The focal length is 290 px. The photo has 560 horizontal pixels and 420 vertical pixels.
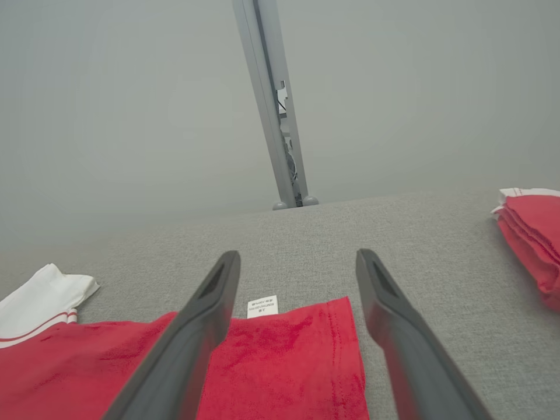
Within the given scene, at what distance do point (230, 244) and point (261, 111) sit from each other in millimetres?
374

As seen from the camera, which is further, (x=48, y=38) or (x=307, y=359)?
(x=48, y=38)

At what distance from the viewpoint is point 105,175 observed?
72.2 centimetres

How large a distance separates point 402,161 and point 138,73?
1.911 ft

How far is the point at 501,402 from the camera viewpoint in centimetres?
14.4

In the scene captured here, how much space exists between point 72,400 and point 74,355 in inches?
1.56

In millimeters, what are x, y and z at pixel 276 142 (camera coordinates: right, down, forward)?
(-7, -148, 654)

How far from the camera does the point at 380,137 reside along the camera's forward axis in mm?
622

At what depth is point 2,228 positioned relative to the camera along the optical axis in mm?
824

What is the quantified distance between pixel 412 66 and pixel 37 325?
682mm

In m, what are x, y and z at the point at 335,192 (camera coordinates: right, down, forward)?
(0.133, -0.042, 0.692)

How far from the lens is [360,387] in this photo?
150mm

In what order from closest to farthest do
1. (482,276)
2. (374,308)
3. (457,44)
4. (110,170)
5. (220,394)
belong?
(374,308), (220,394), (482,276), (457,44), (110,170)

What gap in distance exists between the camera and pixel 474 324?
18.7cm

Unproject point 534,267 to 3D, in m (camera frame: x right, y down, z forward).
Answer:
(0.183, 0.041, 0.193)

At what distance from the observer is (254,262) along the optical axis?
30.1 centimetres

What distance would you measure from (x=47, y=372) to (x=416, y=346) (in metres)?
0.285

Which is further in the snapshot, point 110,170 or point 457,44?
point 110,170

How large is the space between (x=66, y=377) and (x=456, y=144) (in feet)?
2.351

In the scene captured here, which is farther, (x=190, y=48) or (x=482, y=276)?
(x=190, y=48)

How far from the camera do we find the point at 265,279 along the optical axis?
271 mm

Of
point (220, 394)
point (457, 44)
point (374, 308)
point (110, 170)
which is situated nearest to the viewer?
point (374, 308)

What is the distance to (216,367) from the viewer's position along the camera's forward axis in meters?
0.194
